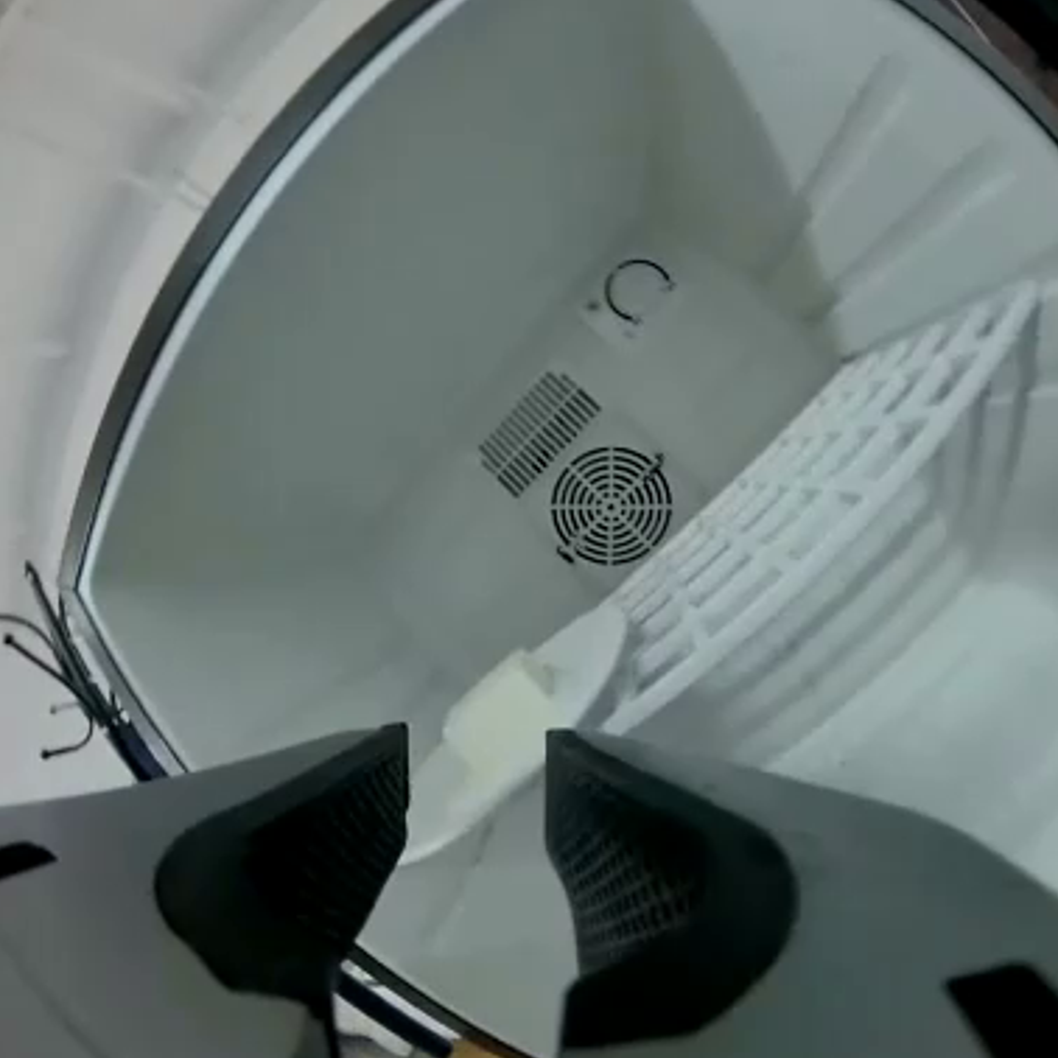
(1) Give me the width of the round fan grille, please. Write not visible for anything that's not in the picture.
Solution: The estimated width of the round fan grille is 0.088 m.
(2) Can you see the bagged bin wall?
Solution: No.
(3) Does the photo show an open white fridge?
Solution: Yes.
